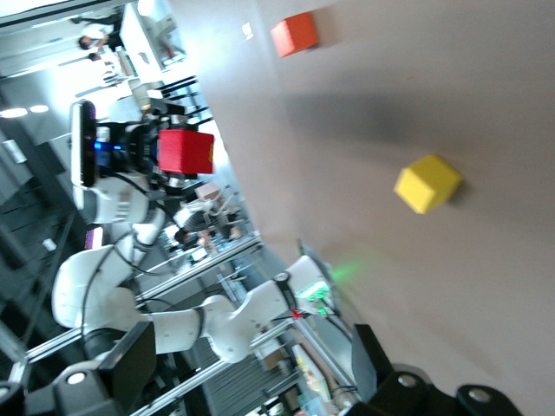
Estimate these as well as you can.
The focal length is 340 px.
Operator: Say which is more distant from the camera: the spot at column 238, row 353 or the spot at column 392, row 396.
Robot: It would be the spot at column 238, row 353.
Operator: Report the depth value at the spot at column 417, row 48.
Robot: That's 38.5 cm.
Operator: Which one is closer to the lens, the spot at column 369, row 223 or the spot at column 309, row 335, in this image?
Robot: Should be the spot at column 369, row 223.
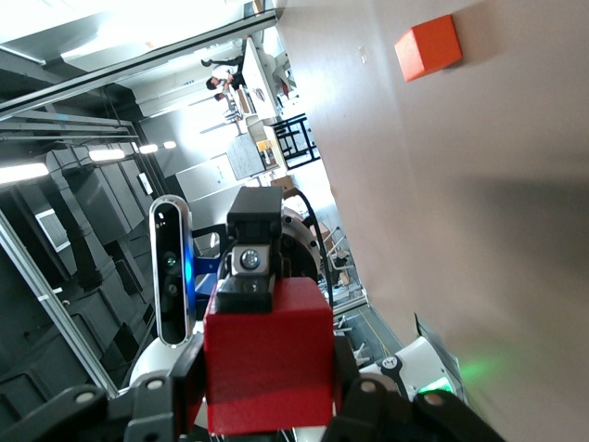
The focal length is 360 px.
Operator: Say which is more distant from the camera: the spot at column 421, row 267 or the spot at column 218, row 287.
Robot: It would be the spot at column 421, row 267.
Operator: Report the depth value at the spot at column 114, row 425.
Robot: That's 10.4 cm.
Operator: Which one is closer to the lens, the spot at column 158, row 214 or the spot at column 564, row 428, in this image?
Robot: Should be the spot at column 158, row 214.
